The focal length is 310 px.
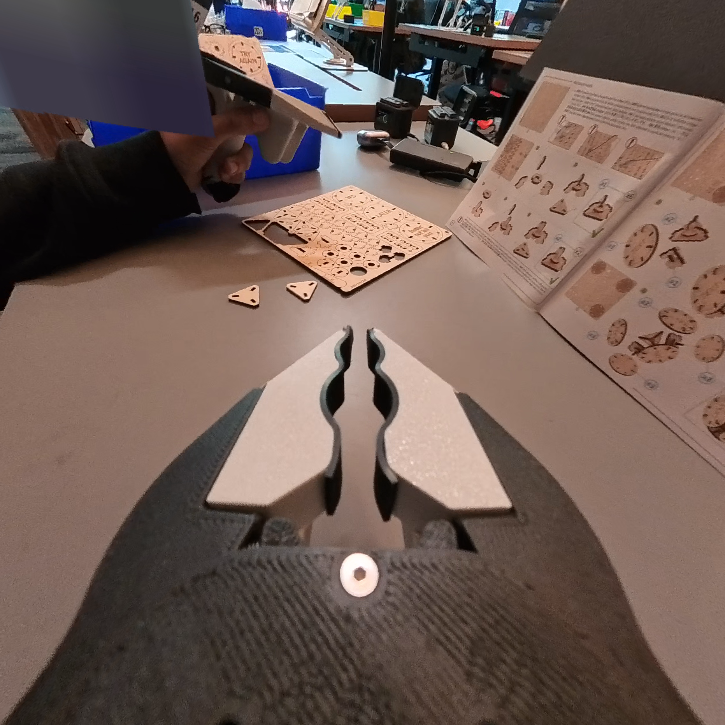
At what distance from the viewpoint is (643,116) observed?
0.238m

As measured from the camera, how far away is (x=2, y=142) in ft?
7.349

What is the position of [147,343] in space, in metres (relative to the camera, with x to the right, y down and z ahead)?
(-0.166, -0.015, 0.242)

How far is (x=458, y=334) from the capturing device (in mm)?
276

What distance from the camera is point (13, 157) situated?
2.097 meters

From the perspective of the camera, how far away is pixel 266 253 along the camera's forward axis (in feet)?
1.097

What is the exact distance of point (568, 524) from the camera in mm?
61

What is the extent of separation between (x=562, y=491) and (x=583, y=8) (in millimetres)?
457

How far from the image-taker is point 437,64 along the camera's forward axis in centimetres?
262.7

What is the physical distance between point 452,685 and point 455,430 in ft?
0.162

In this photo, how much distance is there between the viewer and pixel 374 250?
0.351 metres

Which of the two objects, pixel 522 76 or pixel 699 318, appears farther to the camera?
pixel 522 76

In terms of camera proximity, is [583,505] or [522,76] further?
[522,76]

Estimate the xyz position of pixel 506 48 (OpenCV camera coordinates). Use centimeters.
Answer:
(83.7, -182.6, 180.1)

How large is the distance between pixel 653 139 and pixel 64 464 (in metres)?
0.451

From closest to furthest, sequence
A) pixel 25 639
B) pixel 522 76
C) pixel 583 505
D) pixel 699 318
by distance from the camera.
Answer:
pixel 25 639
pixel 583 505
pixel 699 318
pixel 522 76

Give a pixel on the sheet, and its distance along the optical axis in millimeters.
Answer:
(351,235), 370 millimeters

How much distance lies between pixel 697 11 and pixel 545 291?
216 mm
